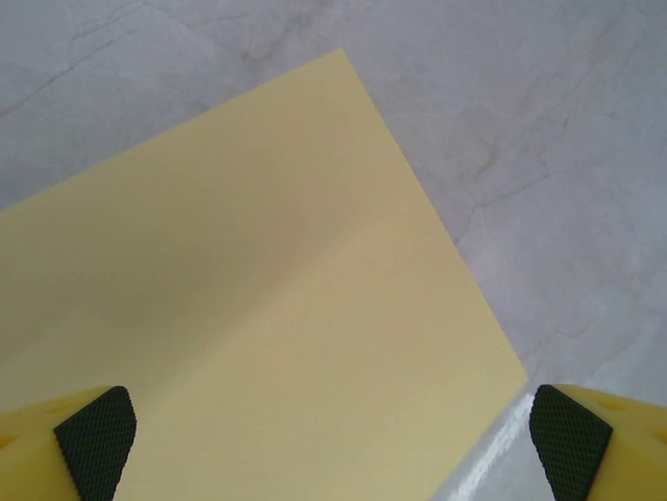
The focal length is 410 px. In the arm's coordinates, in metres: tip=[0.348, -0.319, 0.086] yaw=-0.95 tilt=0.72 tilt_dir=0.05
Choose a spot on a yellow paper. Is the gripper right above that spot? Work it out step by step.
Yellow paper: pixel (255, 270)
Where the gripper would land: (252, 367)
Gap right in the picture ≈ 0.000 m
Gap up in the picture ≈ 0.036 m
Picture right, in the arm's axes = (cos(yaw), sin(yaw)) = (cos(-0.95), sin(-0.95)) = (0.582, -0.813)
Picture up, in the arm's axes = (-sin(yaw), cos(yaw)) = (0.813, 0.582)
Move = gap right × picture right + gap up × picture up = 0.000 × (0.582, -0.813) + 0.036 × (0.813, 0.582) = (0.029, 0.021) m
Target = tip + move = (0.348, -0.319) + (0.029, 0.021) = (0.377, -0.298) m
Length of the move = √(0.029² + 0.021²) = 0.036 m
Lined up (within 0.02 m)? 0.036 ≥ 0.02, so no
